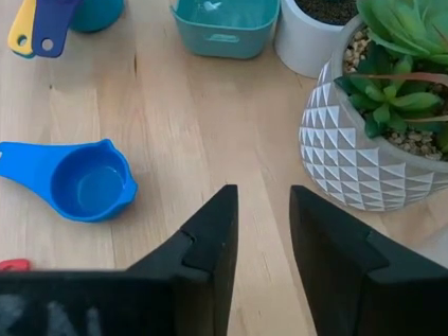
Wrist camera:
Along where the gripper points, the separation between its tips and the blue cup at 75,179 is 17.1 cm.
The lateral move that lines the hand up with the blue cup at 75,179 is 15.1 cm left.
